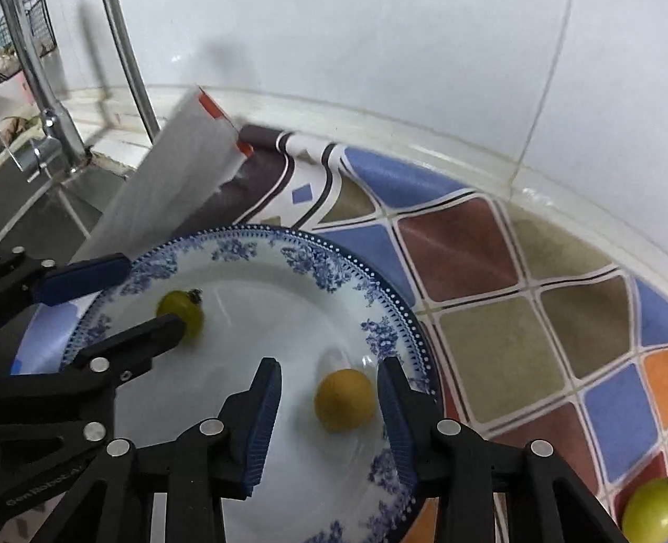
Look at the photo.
<question>depth of the surface at (191, 65)
Tell me briefly.</question>
<answer>Roughly 23.7 cm.</answer>
<question>How much distance lies between the surface at (191, 65) and the surface at (461, 401), point to point? Tell me briefly.</question>
<answer>Around 34.1 cm, point to point.</answer>
<question>Give the depth of the surface at (512, 450) relative to the camera. Answer in a sentence.</question>
<answer>I'd estimate 6.9 cm.</answer>
<question>What's the depth of the surface at (258, 107) in this frame? Tell me briefly.</question>
<answer>24.3 cm from the camera.</answer>
<question>How far back from the lens is the surface at (215, 354)? Answer in a sentence.</question>
<answer>The depth is 16.4 cm.</answer>
<question>Please identify which of the surface at (506, 408) and the surface at (248, 471) is nearest the camera. Answer in a sentence.</question>
<answer>I'd say the surface at (248, 471).</answer>
<question>So how far away from us is the surface at (461, 401) in this picture? Answer in a sentence.</question>
<answer>It's about 15.0 cm away.</answer>
<question>What's the straight distance from the surface at (215, 354) over to the surface at (506, 408)? Tell me briefly.</question>
<answer>About 16.1 cm, straight-line.</answer>
